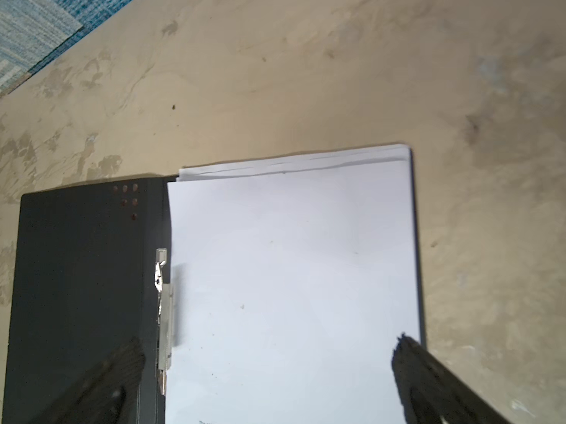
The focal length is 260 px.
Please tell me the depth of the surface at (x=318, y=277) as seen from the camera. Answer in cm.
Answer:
21.3 centimetres
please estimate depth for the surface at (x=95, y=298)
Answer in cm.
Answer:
28.1 centimetres
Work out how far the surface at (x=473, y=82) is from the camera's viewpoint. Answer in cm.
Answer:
19.4 centimetres
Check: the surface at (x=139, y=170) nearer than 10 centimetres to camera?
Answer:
no
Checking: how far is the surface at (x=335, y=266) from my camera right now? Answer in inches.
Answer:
8.3 inches
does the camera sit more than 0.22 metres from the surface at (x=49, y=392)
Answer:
yes
